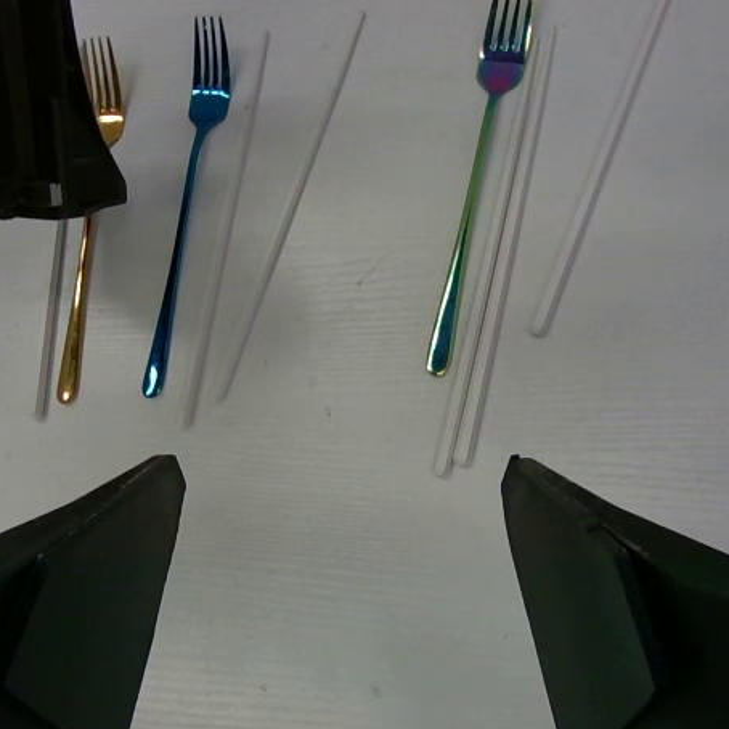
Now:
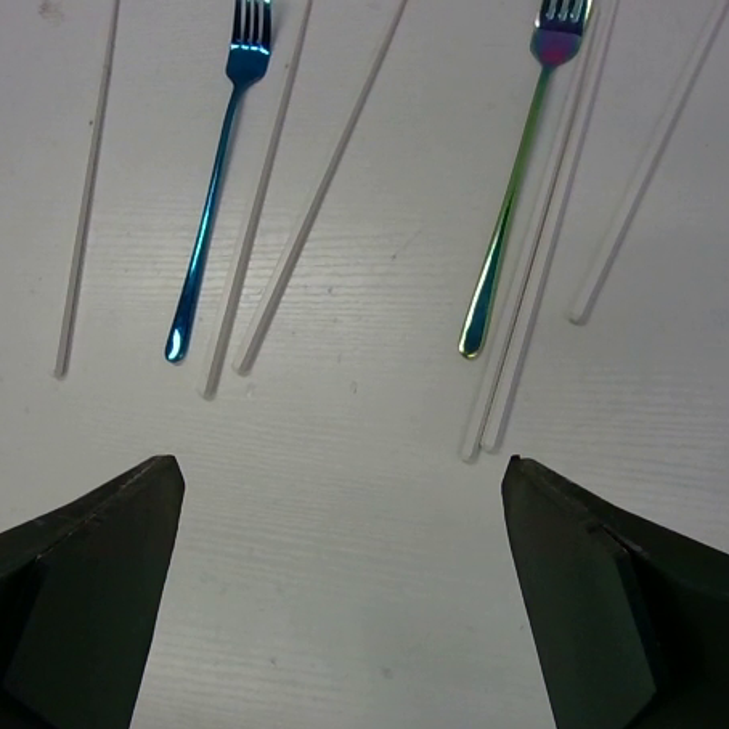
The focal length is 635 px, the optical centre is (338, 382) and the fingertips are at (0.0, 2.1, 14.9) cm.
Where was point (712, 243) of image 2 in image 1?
[661, 253]
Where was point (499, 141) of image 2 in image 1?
[452, 168]
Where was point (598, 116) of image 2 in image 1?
[544, 137]
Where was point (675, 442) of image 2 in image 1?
[640, 445]
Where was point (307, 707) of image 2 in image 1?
out of view
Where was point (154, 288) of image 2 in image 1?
[130, 326]
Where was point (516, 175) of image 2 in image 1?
[470, 199]
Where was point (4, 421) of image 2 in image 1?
out of view
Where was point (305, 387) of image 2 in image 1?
[281, 414]
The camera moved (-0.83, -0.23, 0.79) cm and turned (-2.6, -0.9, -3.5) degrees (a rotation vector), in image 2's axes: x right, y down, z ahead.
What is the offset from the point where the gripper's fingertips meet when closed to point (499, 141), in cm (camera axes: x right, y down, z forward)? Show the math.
In image 1: (452, 168)
Lens distortion: small
With the camera's turn undone = (452, 168) rotated by (2.6, 0.9, 3.5) degrees = (478, 143)
Parallax in x = 478 - 499 = -21 px
Pixels from centre = 478 - 338 = 140 px
Depth = (focal length * move right - pixels from centre * move ahead) / parallax = (635 * (-0.83) - 140 * 0.79) / (-21) = (-527.05 - 110.6) / (-21) = -637.65 / (-21) = 30.4 cm
Right of the camera ≈ 7.8 cm
Down from the camera ≈ -11.7 cm
From the fingertips = (right, down, depth) - fingertips = (7.8, -11.7, 30.4) - (0.0, 2.1, 14.9) = (7.8, -13.8, 15.5) cm
Between the fingers? no
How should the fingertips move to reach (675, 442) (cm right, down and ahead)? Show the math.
In image 1: (640, 445)
Lens distortion: small
With the camera's turn undone = (640, 445) rotated by (2.6, 0.9, 3.5) degrees = (647, 435)
Parallax in x = 647 - 675 = -28 px
Pixels from centre = 647 - 338 = 309 px
Depth = (focal length * move right - pixels from centre * move ahead) / parallax = (635 * (-0.83) - 309 * 0.79) / (-28) = (-527.05 - 244.11) / (-28) = -771.16 / (-28) = 27.5 cm
Right of the camera ≈ 14.8 cm
Down from the camera ≈ 2.6 cm
From the fingertips = (right, down, depth) - fingertips = (14.8, 2.6, 27.5) - (0.0, 2.1, 14.9) = (14.8, 0.5, 12.6) cm
Between the fingers? no
